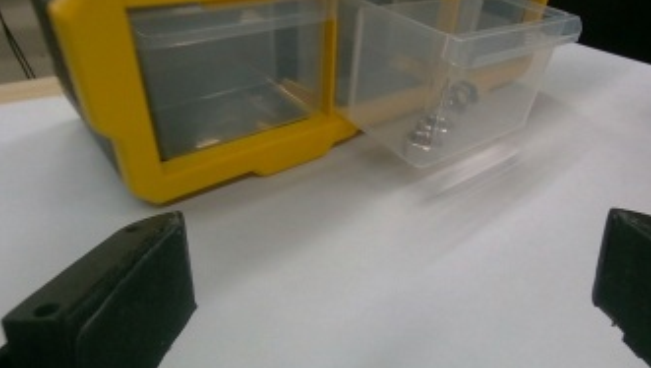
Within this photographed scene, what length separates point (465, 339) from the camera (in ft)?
0.61

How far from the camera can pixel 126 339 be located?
6.8 centimetres

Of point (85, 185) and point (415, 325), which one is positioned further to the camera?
point (85, 185)

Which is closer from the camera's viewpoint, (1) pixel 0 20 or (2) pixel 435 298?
(2) pixel 435 298

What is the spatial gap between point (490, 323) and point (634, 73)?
1.460ft

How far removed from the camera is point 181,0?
7.97 inches

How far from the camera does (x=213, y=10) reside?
0.21 meters

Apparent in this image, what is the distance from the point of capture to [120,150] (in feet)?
0.71

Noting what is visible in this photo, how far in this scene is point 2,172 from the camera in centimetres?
27.2

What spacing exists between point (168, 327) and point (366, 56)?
21.1 centimetres

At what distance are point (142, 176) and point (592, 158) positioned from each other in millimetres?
318

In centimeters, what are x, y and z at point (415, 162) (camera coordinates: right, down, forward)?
(5.5, -1.3, 25.5)

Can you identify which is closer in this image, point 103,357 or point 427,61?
point 103,357

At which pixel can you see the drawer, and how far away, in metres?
(455, 71), 0.212 metres

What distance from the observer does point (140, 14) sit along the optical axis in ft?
0.63

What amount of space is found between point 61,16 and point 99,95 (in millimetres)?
33

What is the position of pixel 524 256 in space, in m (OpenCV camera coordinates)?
(0.111, 0.041, 0.230)

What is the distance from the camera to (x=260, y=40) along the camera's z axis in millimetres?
249

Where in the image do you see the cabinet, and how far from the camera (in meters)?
(231, 81), 0.250 meters
